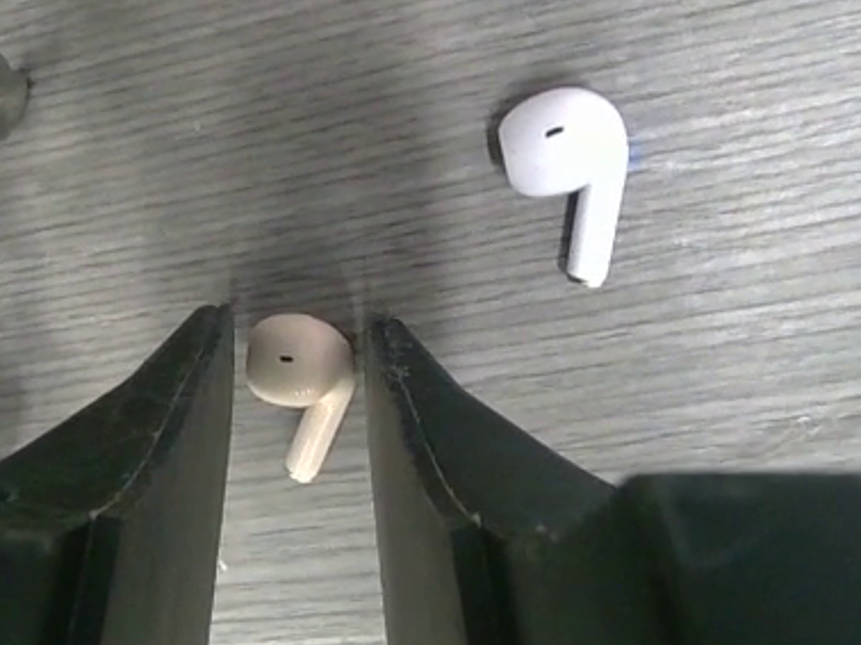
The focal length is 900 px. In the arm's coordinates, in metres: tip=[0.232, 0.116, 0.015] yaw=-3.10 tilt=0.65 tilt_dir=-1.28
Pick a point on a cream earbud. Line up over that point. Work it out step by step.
Cream earbud: at (299, 370)
Spot straight below the gripper: (294, 343)
Error right in the picture: about 0.002 m
Error up in the picture: about -0.004 m
Picture right, in the arm's axes = (cos(yaw), sin(yaw)) = (cos(-3.10), sin(-3.10)) = (-0.999, -0.042)
Picture up, in the arm's axes = (-sin(yaw), cos(yaw)) = (0.042, -0.999)
Move = error right * picture right + error up * picture up = 0.002 * (-0.999, -0.042) + (-0.004) * (0.042, -0.999) = (-0.002, 0.004) m
Goal = tip + move = (0.232, 0.116) + (-0.002, 0.004) = (0.230, 0.120) m
Length of the move = sqrt((-0.002)^2 + 0.004^2) = 0.004 m
Lined up to begin with (within 0.02 m)? 0.004 < 0.02, so yes
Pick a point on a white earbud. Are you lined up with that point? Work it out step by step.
White earbud: at (566, 165)
Spot straight below the gripper: (294, 343)
Error right in the picture: about 0.041 m
Error up in the picture: about 0.032 m
Picture right, in the arm's axes = (cos(yaw), sin(yaw)) = (cos(-3.10), sin(-3.10)) = (-0.999, -0.042)
Picture up, in the arm's axes = (-sin(yaw), cos(yaw)) = (0.042, -0.999)
Move = error right * picture right + error up * picture up = 0.041 * (-0.999, -0.042) + 0.032 * (0.042, -0.999) = (-0.040, -0.034) m
Goal = tip + move = (0.232, 0.116) + (-0.040, -0.034) = (0.192, 0.082) m
Length of the move = sqrt((-0.040)^2 + (-0.034)^2) = 0.052 m
Lined up (within 0.02 m)? 0.052 >= 0.02, so no
